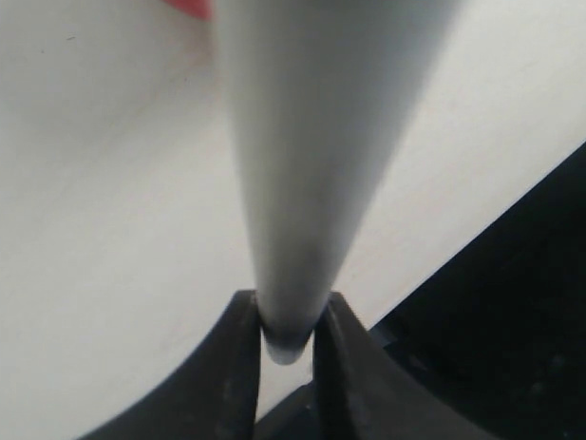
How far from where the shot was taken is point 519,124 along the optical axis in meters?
0.293

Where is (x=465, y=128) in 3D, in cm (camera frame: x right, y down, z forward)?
(10.7, -5.7, 29.1)

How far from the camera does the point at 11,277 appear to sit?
28.5 cm

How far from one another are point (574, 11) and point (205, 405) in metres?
0.322

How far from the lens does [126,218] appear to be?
0.933ft

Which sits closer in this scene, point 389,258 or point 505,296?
point 389,258

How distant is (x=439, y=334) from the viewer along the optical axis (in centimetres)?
38.3

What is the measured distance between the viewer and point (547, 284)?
389 mm

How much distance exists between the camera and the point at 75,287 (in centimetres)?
28.9

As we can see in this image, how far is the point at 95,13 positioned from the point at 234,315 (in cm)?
23.9

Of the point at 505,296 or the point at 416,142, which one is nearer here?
the point at 416,142

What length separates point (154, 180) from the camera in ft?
0.925

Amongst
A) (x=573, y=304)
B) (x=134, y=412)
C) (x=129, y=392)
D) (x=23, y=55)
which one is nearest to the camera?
(x=134, y=412)

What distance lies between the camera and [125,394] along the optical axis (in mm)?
302

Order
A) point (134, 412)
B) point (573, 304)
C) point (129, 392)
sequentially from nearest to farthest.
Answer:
point (134, 412) < point (129, 392) < point (573, 304)

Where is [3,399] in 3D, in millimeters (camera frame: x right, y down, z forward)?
(-181, 112, 297)

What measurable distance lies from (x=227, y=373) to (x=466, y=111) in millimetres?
258

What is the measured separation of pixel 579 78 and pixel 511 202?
8.6cm

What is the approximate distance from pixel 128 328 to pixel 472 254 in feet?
0.741

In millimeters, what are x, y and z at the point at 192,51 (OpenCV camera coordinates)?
(-59, -99, 272)

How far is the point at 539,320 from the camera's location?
1.282 ft

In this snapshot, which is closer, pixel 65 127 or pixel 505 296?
pixel 65 127

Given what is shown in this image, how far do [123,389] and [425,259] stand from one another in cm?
20.8
